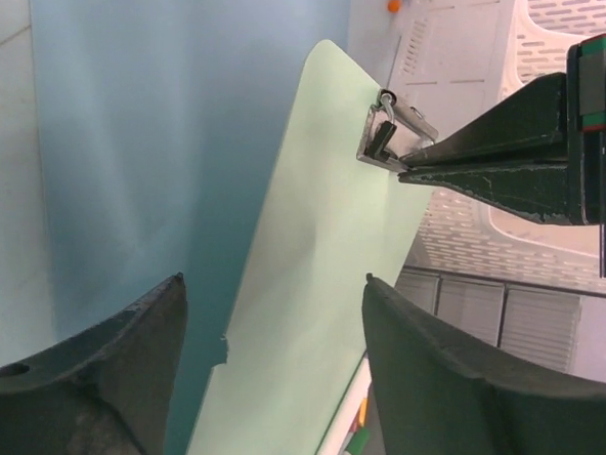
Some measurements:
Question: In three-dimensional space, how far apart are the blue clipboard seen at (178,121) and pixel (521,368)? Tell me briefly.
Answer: About 14.4 cm, straight-line.

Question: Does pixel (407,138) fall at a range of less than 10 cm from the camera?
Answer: no

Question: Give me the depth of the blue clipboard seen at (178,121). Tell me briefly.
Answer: Roughly 17.2 cm from the viewpoint.

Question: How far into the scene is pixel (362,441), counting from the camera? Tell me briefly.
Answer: Depth: 39.4 cm.

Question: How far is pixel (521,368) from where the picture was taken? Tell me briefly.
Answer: Roughly 7.7 cm from the viewpoint.

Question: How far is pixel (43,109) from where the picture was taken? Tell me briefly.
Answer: Approximately 12.5 cm.

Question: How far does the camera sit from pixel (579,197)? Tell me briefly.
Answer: 15.0 cm, roughly.

